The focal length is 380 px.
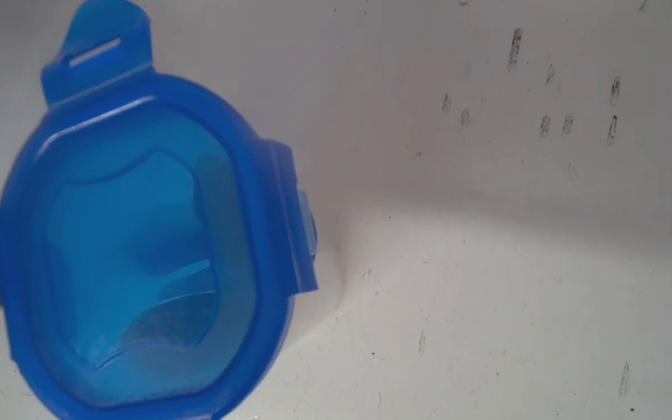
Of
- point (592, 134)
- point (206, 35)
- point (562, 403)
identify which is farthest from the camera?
point (206, 35)

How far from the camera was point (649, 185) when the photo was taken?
21.3 centimetres

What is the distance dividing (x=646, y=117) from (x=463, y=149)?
3.33 inches

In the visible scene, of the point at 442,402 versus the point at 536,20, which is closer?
the point at 442,402

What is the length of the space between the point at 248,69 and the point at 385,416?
0.217 m

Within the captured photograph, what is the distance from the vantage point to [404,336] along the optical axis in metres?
0.214

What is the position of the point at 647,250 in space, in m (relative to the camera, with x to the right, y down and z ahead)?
(0.152, 0.021, 0.208)

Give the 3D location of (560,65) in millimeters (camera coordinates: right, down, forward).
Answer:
(115, -68, 230)

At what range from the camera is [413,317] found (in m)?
0.215

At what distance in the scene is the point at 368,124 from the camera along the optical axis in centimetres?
23.8

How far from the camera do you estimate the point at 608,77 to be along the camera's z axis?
0.225 m

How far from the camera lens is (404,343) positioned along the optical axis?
213 millimetres

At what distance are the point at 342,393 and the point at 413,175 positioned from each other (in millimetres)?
125

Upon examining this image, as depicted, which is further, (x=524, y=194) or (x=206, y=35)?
(x=206, y=35)

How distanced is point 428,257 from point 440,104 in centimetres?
8.1

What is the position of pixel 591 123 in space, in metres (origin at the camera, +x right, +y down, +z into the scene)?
(0.129, -0.039, 0.222)

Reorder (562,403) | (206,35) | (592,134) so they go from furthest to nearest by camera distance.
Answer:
(206,35) → (592,134) → (562,403)

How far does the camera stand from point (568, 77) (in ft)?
0.748

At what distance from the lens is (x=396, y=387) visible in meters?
0.209

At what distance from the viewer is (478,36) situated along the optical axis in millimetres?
238

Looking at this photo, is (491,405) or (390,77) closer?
(491,405)

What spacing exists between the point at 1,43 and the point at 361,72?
0.287m

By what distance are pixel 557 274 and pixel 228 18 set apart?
0.799 ft
